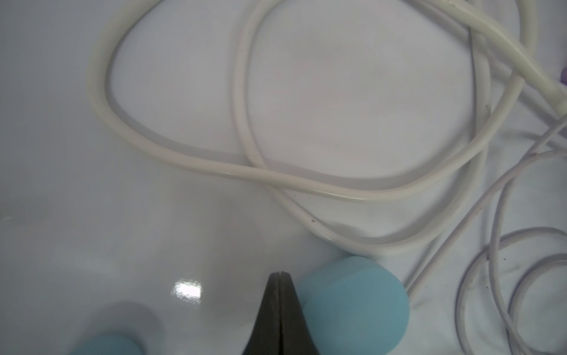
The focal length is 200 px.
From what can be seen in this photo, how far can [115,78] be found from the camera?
0.339 feet

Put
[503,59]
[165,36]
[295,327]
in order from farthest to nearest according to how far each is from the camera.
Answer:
1. [503,59]
2. [165,36]
3. [295,327]

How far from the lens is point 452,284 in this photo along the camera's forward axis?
123 mm

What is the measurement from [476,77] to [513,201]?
80mm

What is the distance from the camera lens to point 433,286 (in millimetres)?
122

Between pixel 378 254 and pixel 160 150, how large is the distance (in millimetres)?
131

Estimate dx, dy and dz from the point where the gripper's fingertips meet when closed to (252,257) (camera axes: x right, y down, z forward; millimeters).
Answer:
(-16, -7, 14)

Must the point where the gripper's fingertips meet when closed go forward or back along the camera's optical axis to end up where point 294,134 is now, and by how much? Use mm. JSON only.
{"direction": "forward", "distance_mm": 19}

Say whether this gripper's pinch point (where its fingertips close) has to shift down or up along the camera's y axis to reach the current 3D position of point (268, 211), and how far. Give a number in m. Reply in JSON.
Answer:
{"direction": "up", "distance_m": 0.030}

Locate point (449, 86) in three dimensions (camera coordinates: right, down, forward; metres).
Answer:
(0.109, -0.052, 0.128)

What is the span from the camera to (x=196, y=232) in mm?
106

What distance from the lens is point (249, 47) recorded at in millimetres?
110

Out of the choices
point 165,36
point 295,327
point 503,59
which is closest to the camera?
point 295,327

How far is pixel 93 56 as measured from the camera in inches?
4.01

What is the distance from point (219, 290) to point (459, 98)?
0.599 feet

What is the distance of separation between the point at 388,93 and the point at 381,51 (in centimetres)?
2.5

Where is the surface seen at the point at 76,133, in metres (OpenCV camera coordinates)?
(-0.103, -0.018, 0.100)

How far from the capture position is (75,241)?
98 mm

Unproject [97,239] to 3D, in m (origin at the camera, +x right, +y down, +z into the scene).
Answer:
(-0.092, 0.031, 0.099)

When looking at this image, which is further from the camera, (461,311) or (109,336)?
(461,311)

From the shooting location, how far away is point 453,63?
13.0cm

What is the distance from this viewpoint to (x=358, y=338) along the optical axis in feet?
0.277

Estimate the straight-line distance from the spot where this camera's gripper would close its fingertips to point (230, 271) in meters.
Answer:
0.030

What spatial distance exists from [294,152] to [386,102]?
64 millimetres

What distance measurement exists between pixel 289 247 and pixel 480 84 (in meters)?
0.156

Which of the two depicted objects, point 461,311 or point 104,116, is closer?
point 104,116
